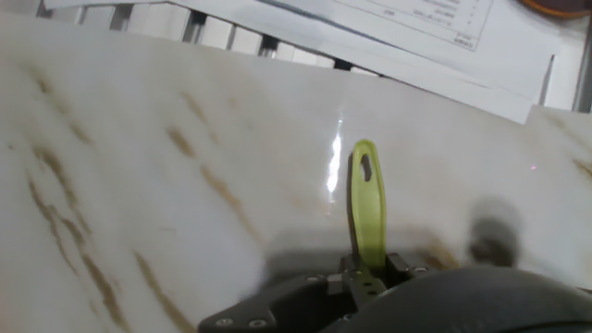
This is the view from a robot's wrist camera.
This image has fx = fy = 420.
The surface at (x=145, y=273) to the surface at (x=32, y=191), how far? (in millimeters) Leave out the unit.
80
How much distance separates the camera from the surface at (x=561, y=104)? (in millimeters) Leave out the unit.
237
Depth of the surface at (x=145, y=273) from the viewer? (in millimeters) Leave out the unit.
230
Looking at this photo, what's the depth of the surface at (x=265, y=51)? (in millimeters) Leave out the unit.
245
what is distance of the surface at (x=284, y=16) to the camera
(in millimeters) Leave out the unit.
244
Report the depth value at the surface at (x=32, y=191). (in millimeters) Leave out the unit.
237
